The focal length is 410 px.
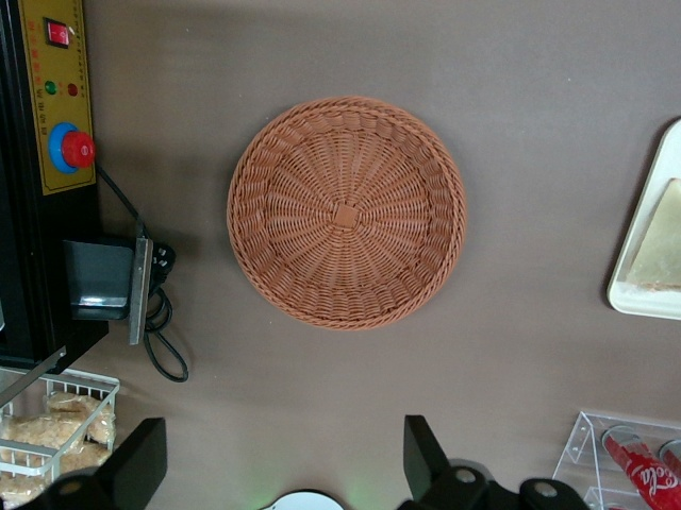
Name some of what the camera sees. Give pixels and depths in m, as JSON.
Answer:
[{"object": "empty basket", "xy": [348, 210], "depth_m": 0.540}, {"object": "sandwich", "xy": [660, 250], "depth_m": 0.547}, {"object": "tray", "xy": [635, 292], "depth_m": 0.568}]

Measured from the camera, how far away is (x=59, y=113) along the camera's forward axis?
0.461 metres

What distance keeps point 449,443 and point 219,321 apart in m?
0.418

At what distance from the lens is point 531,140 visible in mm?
515

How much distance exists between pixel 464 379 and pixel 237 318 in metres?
0.357

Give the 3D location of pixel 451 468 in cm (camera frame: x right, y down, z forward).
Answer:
(2.9, 5.6, 11.1)

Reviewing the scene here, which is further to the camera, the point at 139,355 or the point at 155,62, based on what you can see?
the point at 139,355

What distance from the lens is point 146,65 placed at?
508 millimetres

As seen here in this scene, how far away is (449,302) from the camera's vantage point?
592 millimetres

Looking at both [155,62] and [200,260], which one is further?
[200,260]

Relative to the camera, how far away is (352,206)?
539 mm

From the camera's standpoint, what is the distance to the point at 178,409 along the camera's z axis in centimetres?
67.8

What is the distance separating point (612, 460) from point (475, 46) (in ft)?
2.184

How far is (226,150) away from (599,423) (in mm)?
693

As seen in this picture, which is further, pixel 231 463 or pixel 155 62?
pixel 231 463

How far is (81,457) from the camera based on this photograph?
2.074ft

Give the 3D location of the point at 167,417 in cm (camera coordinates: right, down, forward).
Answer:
(-29.3, 26.2, 68.4)

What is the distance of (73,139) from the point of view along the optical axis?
464 mm
